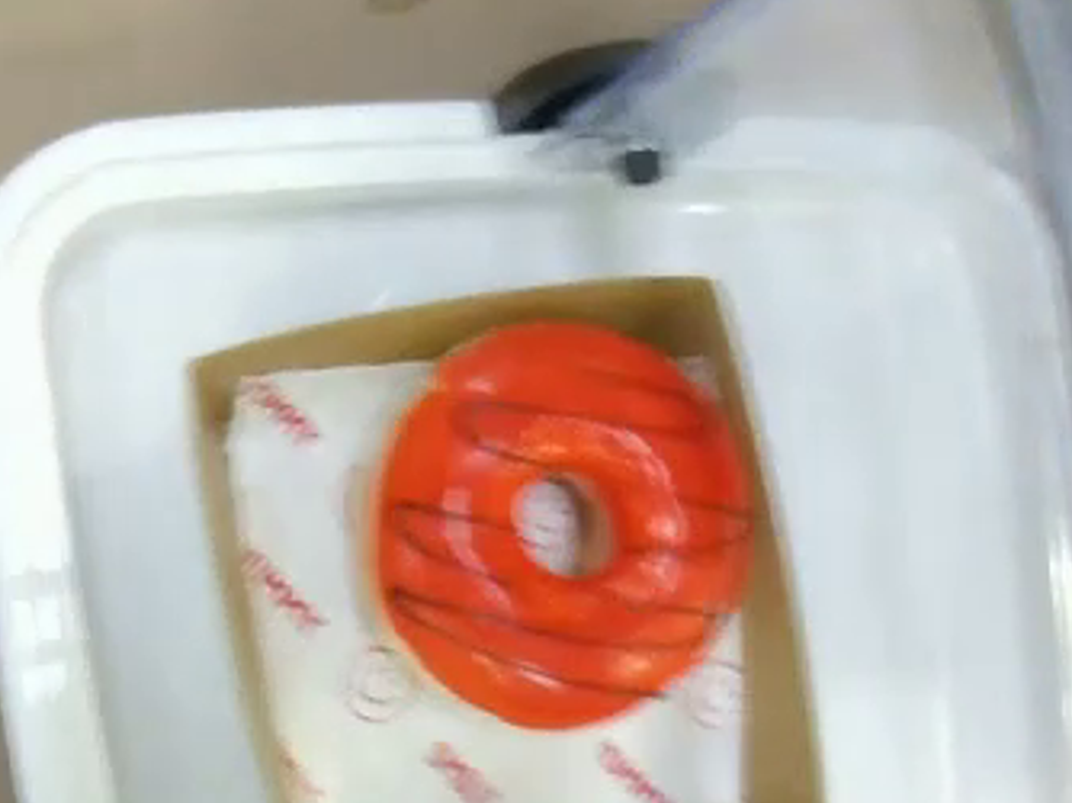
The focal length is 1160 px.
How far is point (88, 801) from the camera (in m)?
0.237
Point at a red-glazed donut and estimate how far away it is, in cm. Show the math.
Pixel: (576, 406)
Endpoints: (452, 688), (669, 362)
Span in pixels = √((669 − 452)² + (688 − 362)²) = 392 px
True span ≈ 8.8 cm
Depth = focal length × true span / span in pixels = 1160 × 8.8 / 392 = 26.0 cm
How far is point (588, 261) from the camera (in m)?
0.286
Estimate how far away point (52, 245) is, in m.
0.237
